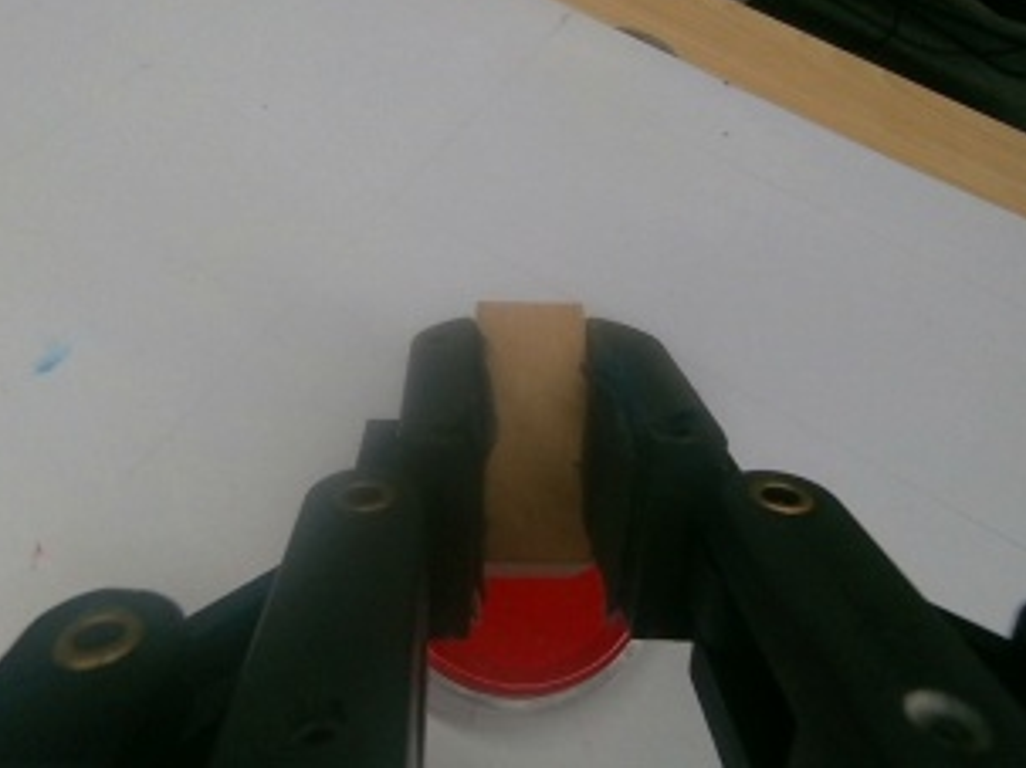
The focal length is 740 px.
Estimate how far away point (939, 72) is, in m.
1.499
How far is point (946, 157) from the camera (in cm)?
35.1
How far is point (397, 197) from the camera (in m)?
0.273
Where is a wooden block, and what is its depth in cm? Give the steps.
Pixel: (533, 333)
Opposite edges: (531, 304), (538, 565)
Apparent span = √((538 − 531)² + (565 − 304)²) = 261 px
Actual span ≈ 3.4 cm
Distance = focal length × actual span ÷ apparent span = 740 × 3.4 ÷ 261 = 9.6 cm
